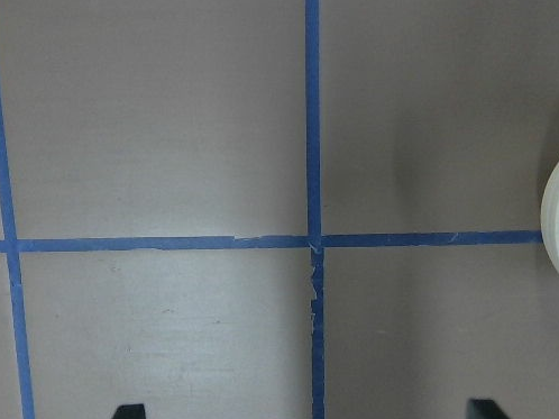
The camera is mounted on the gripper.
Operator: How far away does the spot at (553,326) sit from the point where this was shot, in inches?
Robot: About 16.1 inches
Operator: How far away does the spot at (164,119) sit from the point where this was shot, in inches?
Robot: About 15.3 inches
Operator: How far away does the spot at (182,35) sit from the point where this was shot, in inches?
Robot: About 15.0 inches
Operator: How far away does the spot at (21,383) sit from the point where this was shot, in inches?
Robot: About 16.5 inches
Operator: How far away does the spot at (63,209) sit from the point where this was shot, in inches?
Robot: About 15.7 inches
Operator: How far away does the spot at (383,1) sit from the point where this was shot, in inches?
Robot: About 14.9 inches
